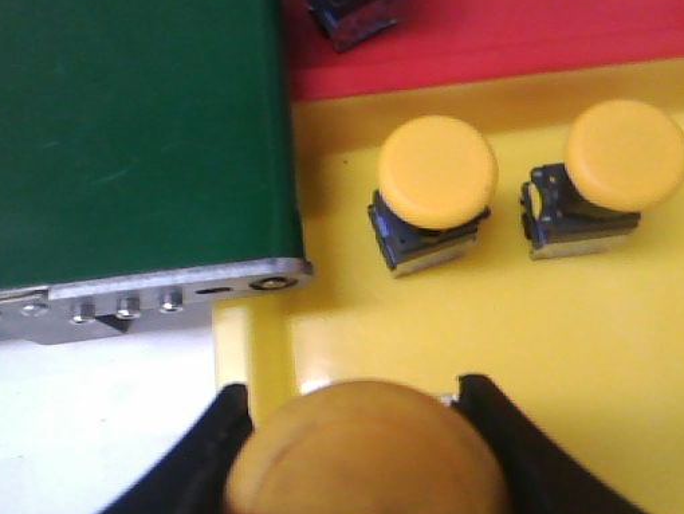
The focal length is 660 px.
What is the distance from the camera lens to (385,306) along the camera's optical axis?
27.2 centimetres

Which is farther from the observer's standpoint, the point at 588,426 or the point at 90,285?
the point at 588,426

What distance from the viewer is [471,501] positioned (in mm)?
91

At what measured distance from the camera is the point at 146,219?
0.703 feet

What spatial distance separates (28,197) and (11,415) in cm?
10.1

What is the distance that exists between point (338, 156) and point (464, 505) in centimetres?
21.6

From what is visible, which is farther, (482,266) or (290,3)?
(290,3)

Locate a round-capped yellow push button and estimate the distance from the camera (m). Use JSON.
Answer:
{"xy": [368, 489], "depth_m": 0.094}

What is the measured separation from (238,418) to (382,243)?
0.17 metres

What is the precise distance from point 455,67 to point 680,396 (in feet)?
0.52

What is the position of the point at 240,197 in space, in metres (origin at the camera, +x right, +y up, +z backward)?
(-0.033, 0.019, -0.215)

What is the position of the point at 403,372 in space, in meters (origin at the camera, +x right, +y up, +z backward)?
(0.024, -0.046, -0.264)

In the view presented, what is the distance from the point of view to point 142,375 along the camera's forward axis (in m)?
0.27

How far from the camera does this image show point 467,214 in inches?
8.02

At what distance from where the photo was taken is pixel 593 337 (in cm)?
26.6

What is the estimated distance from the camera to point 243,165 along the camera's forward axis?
0.22 meters

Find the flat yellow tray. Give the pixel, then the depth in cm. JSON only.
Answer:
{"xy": [675, 388], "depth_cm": 25.9}

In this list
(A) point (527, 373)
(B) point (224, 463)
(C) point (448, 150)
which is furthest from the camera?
(A) point (527, 373)

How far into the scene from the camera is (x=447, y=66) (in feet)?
0.89
